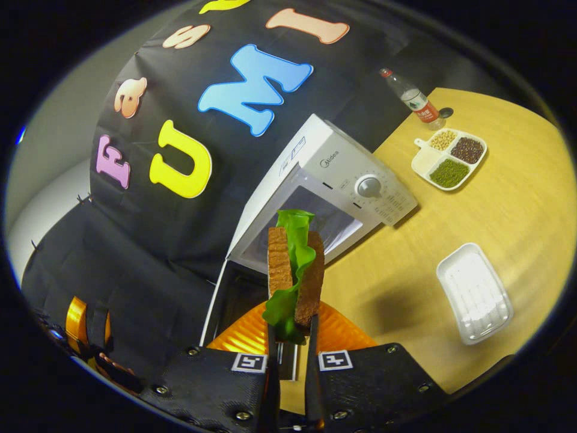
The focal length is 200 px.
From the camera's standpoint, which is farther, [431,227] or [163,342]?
[163,342]

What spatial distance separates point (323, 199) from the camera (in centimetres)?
37.9

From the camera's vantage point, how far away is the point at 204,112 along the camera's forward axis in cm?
52.0

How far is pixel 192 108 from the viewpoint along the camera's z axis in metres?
0.51

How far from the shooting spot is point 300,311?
0.329 feet

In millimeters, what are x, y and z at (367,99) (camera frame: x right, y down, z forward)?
(245, -417, 455)

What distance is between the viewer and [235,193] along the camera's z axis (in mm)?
702

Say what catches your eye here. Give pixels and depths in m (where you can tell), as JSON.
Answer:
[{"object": "door", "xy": [231, 297], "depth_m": 0.383}, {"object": "table", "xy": [504, 210]}, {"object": "white tray", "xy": [474, 300]}, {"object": "microwave", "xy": [324, 192], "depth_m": 0.338}, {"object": "sandwich", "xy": [294, 270]}]

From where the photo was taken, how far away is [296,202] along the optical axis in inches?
14.46

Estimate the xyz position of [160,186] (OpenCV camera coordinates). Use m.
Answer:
(-0.552, -0.149, 0.687)

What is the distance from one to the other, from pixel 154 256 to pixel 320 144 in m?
0.97

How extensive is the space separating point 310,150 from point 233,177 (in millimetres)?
456

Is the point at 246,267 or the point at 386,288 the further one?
the point at 246,267

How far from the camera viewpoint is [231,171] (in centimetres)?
65.2

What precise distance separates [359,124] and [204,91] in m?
0.53

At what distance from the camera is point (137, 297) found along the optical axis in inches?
30.34

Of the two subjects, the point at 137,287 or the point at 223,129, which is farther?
the point at 137,287

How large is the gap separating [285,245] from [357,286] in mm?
331
